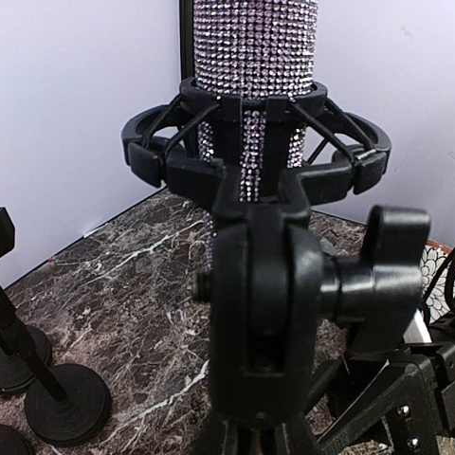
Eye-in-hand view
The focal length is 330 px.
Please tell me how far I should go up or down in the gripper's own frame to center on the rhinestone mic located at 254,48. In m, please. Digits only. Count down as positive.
-0.10

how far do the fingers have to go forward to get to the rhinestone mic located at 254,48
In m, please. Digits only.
0.03

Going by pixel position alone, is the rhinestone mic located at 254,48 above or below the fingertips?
above

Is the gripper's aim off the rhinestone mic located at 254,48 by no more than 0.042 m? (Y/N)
N

